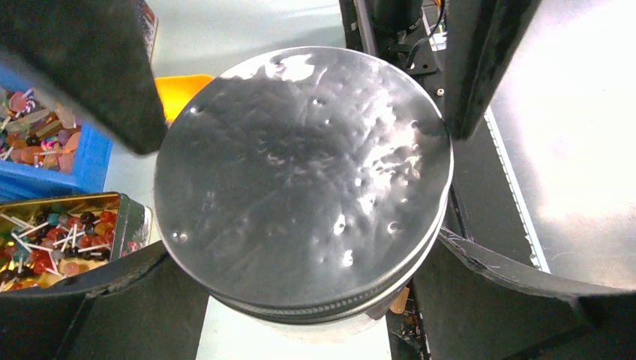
Prompt: Need the farther of the lid and the blue bin from the camera.
Response: the blue bin

Prompt: The lid: how wide (cm)?
Response: 7.8 centimetres

